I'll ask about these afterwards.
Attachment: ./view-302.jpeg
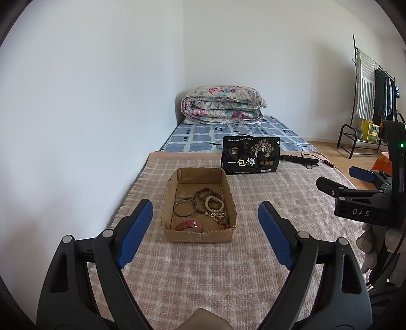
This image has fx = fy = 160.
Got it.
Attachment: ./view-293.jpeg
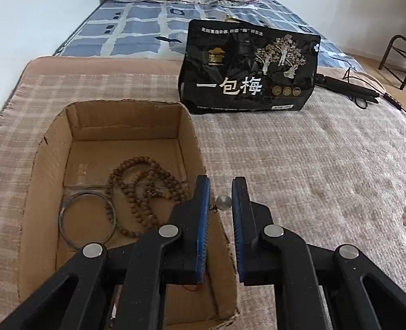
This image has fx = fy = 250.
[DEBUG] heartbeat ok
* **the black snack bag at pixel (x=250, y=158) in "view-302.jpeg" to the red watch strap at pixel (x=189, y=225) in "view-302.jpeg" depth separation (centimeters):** 26.6
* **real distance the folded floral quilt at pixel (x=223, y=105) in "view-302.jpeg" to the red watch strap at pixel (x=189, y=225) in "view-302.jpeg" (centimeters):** 113.9
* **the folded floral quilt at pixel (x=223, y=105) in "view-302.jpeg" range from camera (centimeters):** 126.6
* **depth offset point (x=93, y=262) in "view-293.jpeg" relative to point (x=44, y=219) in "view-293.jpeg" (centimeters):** -13.7
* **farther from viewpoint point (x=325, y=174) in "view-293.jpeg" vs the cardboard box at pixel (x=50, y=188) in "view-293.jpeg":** point (x=325, y=174) in "view-293.jpeg"
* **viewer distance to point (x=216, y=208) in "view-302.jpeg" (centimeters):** 43.6
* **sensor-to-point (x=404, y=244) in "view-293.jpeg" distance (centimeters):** 25.5
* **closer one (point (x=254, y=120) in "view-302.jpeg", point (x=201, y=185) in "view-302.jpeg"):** point (x=201, y=185) in "view-302.jpeg"
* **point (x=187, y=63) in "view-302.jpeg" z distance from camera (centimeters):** 149.5
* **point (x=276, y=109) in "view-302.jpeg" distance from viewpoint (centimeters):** 168.5
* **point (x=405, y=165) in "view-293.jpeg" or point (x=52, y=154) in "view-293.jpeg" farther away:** point (x=405, y=165) in "view-293.jpeg"
